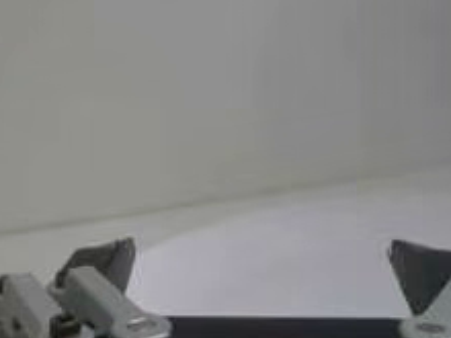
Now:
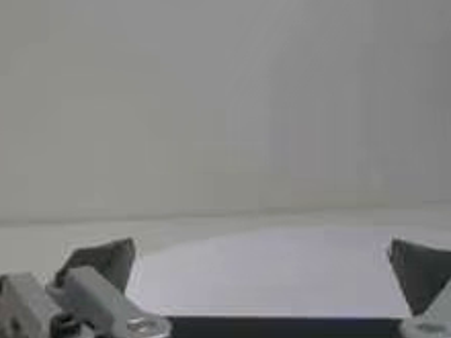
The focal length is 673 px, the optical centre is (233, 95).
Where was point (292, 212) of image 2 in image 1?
[294, 188]
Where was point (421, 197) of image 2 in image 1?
[421, 160]
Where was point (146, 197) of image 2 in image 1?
[147, 190]
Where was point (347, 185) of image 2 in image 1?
[346, 156]
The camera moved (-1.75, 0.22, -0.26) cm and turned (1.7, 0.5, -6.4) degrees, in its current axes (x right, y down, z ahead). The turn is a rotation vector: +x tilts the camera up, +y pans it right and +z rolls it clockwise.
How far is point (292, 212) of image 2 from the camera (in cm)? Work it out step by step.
Same point in image 1: (294, 188)
Lens distortion: small
Without the rotation = (294, 188) rotated by (-1.7, -0.5, 6.4) degrees = (276, 214)
Parallax in x = 276 − 292 = -16 px
Pixels from centre = 276 − 233 = 43 px
Depth = (focal length × move right − pixels from centre × move ahead) / parallax = (673 × (-1.75) − 43 × (-0.26)) / (-16) = (-1177.75 − (-11.18)) / (-16) = -1166.57 / (-16) = 72.9 cm
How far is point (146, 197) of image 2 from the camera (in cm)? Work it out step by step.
Same point in image 1: (147, 190)
Lens distortion: small
Without the rotation = (147, 190) rotated by (-1.7, -0.5, 6.4) degrees = (129, 200)
Parallax in x = 129 − 146 = -17 px
Pixels from centre = 129 − 233 = -104 px
Depth = (focal length × move right − pixels from centre × move ahead) / parallax = (673 × (-1.75) − (-104) × (-0.26)) / (-17) = (-1177.75 − 27.04) / (-17) = -1204.79 / (-17) = 70.9 cm
